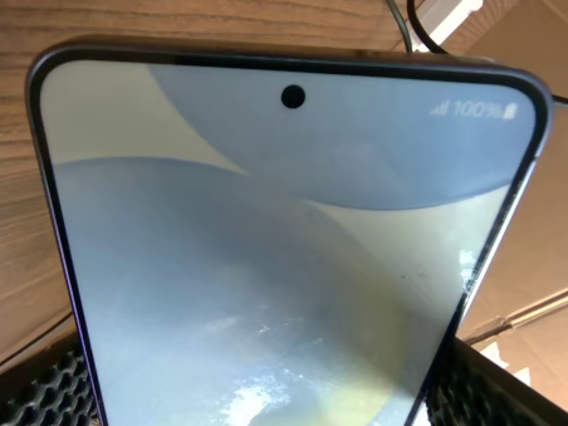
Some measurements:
The camera sees the spot at (116, 377) at a depth of 8.7 centimeters.
The camera sees the spot at (358, 249) at a depth of 7.4 centimeters.
The vector from the spot at (116, 377) to the spot at (509, 230) has a length of 82.3 centimeters.
The spot at (548, 317) lies at roughly 78.7 centimeters from the camera.
Seen from the camera, of the spot at (510, 386) and the spot at (509, 230) the further one is the spot at (509, 230).
The spot at (104, 167) is at a depth of 6.3 centimeters.
From the viewpoint of this photo, the spot at (205, 205) is 6.7 centimeters away.
The spot at (510, 386) and the spot at (205, 205) sit about 6.1 centimeters from each other.
